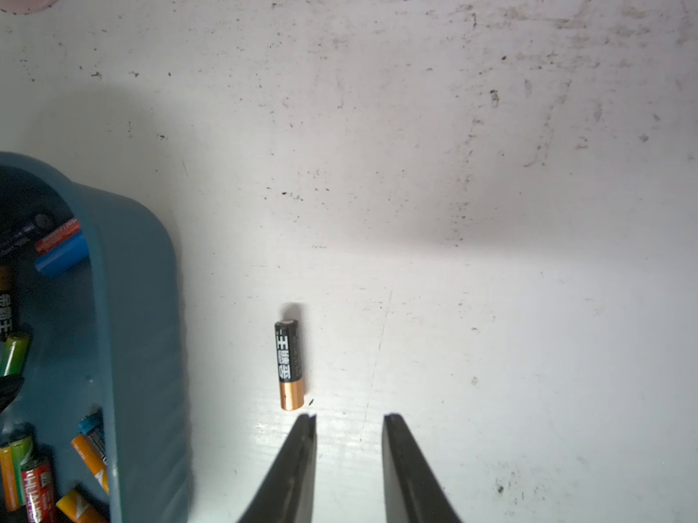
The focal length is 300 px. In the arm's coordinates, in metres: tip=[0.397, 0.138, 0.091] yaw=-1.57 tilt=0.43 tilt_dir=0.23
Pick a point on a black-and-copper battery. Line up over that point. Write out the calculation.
Black-and-copper battery: at (290, 367)
Going straight down, the gripper lands at: (358, 346)
Offset right in the image: about -0.038 m
Offset up in the image: about -0.009 m
Image right, in the arm's axes = (cos(yaw), sin(yaw)) = (cos(-1.57), sin(-1.57)) = (0.001, -1.000)
Image up, in the arm's axes = (-sin(yaw), cos(yaw)) = (1.000, 0.001)
Move = offset right * image right + offset up * image up = -0.038 * (0.001, -1.000) + (-0.009) * (1.000, 0.001) = (-0.009, 0.038) m
New position = tip + move = (0.397, 0.138) + (-0.009, 0.038) = (0.388, 0.176) m
Distance to move = sqrt((-0.009)^2 + 0.038^2) = 0.039 m
Lined up before the move (within 0.02 m)? 0.039 >= 0.02, so no
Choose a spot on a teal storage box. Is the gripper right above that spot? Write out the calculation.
Teal storage box: at (99, 316)
Going straight down, the gripper lands at: (358, 346)
Offset right in the image: about -0.107 m
Offset up in the image: about 0.027 m
Image right, in the arm's axes = (cos(yaw), sin(yaw)) = (cos(-1.57), sin(-1.57)) = (0.001, -1.000)
Image up, in the arm's axes = (-sin(yaw), cos(yaw)) = (1.000, 0.001)
Move = offset right * image right + offset up * image up = -0.107 * (0.001, -1.000) + 0.027 * (1.000, 0.001) = (0.027, 0.107) m
New position = tip + move = (0.397, 0.138) + (0.027, 0.107) = (0.424, 0.245) m
Distance to move = sqrt(0.027^2 + 0.107^2) = 0.110 m
Lined up (within 0.02 m)? 0.110 >= 0.02, so no
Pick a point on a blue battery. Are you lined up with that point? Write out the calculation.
Blue battery: at (73, 250)
Going straight down, the gripper lands at: (358, 346)
Offset right in the image: about -0.173 m
Offset up in the image: about 0.052 m
Image right, in the arm's axes = (cos(yaw), sin(yaw)) = (cos(-1.57), sin(-1.57)) = (0.001, -1.000)
Image up, in the arm's axes = (-sin(yaw), cos(yaw)) = (1.000, 0.001)
Move = offset right * image right + offset up * image up = -0.173 * (0.001, -1.000) + 0.052 * (1.000, 0.001) = (0.052, 0.173) m
New position = tip + move = (0.397, 0.138) + (0.052, 0.173) = (0.449, 0.311) m
Distance to move = sqrt(0.052^2 + 0.173^2) = 0.181 m
Lined up (within 0.02 m)? 0.181 >= 0.02, so no
